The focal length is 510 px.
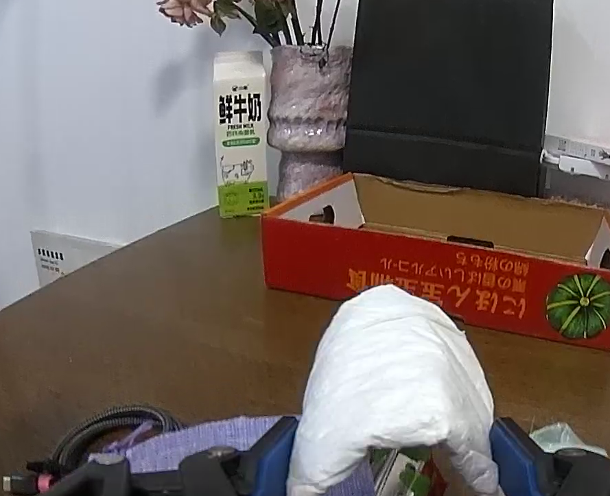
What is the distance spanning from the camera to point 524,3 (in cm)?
50.3

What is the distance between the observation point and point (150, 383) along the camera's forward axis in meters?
0.344

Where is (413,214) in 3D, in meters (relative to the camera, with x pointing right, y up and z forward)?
(0.136, 0.043, 0.634)

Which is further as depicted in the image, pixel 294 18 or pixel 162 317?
pixel 294 18

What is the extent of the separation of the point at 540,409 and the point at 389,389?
9.20 inches

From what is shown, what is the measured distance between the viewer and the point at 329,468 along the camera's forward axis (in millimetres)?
108

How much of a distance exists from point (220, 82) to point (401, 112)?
24.7cm

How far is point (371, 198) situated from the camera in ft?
2.134

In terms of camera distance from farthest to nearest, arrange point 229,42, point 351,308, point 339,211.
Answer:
1. point 229,42
2. point 339,211
3. point 351,308

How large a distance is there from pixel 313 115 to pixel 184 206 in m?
0.414

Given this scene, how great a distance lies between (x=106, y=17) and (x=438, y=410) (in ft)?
3.627

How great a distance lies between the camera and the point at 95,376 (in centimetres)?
35.3

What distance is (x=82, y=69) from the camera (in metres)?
1.029

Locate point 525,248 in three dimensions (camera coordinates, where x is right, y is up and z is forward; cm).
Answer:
(26.6, 0.3, 58.0)

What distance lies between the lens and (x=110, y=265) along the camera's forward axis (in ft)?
1.868

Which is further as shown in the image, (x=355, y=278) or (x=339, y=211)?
(x=339, y=211)

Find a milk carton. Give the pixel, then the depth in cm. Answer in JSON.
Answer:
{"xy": [239, 135], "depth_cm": 69.3}

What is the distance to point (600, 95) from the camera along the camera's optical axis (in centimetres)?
58.8

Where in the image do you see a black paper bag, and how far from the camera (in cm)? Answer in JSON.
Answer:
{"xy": [450, 86], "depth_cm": 58.2}
